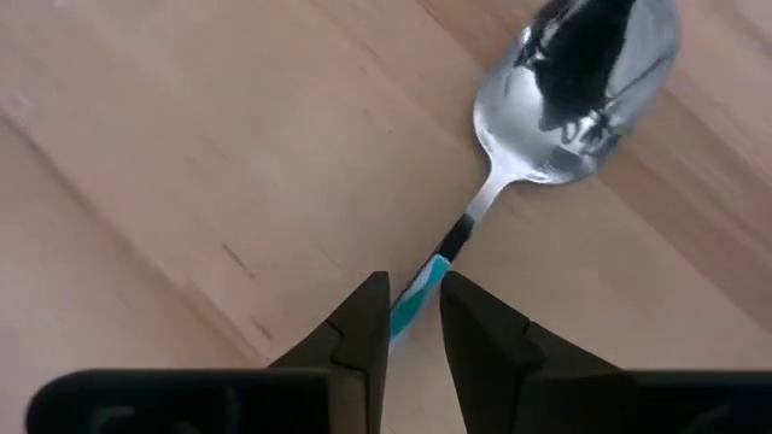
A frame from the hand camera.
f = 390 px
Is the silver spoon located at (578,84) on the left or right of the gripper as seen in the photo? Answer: right
